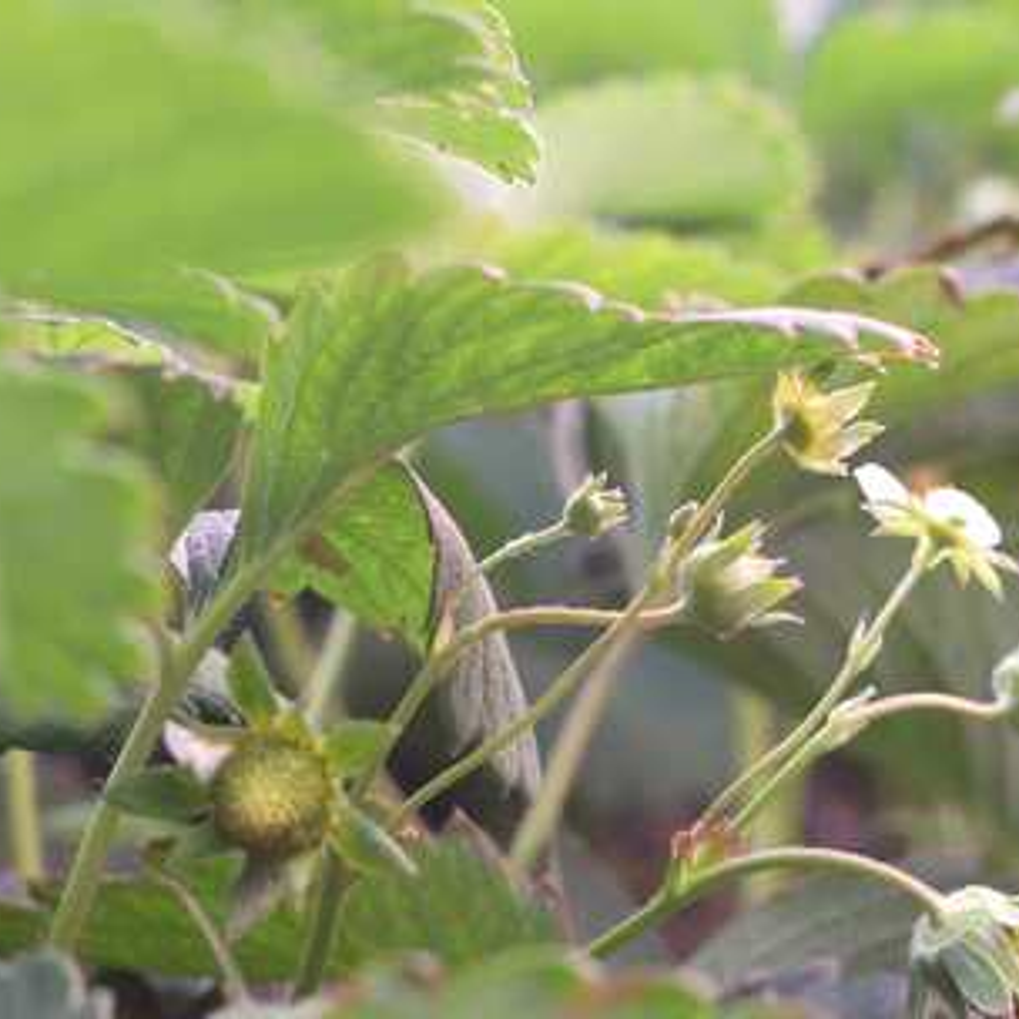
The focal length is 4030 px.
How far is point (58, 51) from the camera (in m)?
0.335
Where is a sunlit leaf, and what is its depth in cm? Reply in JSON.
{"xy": [484, 367], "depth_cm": 43.5}
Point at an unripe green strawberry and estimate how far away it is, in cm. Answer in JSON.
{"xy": [273, 796], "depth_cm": 44.0}
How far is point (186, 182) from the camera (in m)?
0.340
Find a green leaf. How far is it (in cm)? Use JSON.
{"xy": [987, 367], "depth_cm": 57.9}
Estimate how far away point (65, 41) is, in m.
0.335
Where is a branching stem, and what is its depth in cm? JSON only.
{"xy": [759, 866], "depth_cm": 44.7}
